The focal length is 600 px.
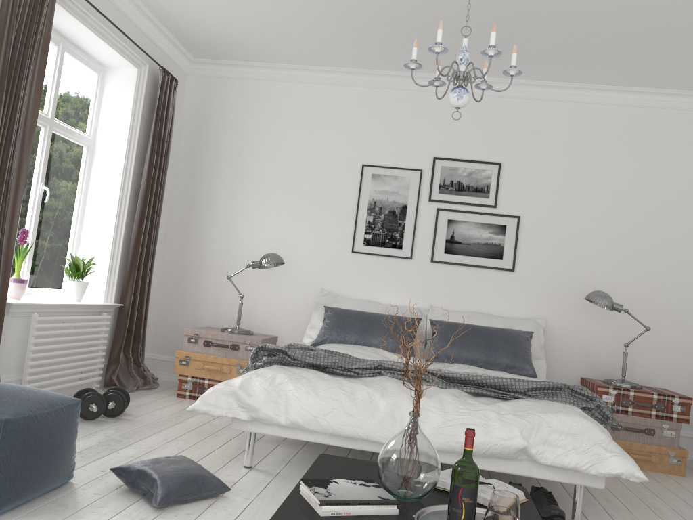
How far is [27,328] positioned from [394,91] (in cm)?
357

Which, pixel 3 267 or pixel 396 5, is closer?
pixel 3 267

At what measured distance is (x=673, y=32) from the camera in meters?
4.10

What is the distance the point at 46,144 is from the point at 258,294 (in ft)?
6.97

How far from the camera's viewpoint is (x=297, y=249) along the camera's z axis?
5485 millimetres

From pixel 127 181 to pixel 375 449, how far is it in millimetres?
3167

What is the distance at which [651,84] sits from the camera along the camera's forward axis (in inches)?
197

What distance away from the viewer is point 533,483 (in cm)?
357

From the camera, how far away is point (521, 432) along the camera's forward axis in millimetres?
2841

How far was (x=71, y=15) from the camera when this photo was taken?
4.04 meters

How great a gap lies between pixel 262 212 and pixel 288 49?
4.80ft

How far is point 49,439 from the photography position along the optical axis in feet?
7.78

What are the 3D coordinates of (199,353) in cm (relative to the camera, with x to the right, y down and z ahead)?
(-117, 75, 479)

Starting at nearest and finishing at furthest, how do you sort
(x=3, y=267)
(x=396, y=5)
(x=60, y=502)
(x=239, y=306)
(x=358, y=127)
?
(x=60, y=502)
(x=3, y=267)
(x=396, y=5)
(x=239, y=306)
(x=358, y=127)

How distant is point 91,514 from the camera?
2.33 m

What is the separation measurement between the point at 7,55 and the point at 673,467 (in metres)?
5.03

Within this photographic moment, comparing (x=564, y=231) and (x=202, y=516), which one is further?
(x=564, y=231)

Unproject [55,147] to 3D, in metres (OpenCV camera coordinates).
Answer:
(-2.19, -0.85, 4.52)

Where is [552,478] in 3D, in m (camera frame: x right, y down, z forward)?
(0.99, 1.05, 2.88)

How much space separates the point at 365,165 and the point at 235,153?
124 centimetres

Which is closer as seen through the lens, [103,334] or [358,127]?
[103,334]

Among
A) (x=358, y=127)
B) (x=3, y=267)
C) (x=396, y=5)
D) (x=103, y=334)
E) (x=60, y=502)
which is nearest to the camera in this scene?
(x=60, y=502)

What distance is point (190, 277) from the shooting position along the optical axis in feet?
18.4
